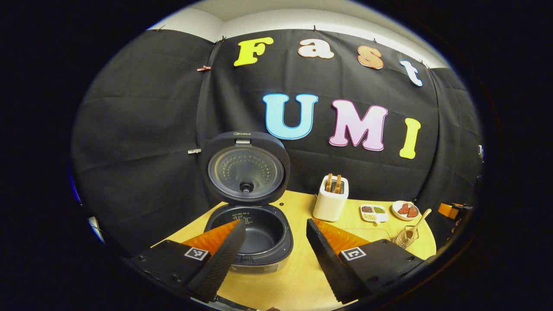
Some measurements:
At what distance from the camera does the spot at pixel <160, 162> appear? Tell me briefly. 61.9 cm from the camera.
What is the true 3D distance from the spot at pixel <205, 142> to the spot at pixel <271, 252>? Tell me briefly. Approximately 93.0 cm.
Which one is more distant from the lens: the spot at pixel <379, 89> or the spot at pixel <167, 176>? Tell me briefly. The more distant is the spot at pixel <167, 176>.
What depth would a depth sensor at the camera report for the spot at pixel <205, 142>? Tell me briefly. Maybe 92.0 cm.
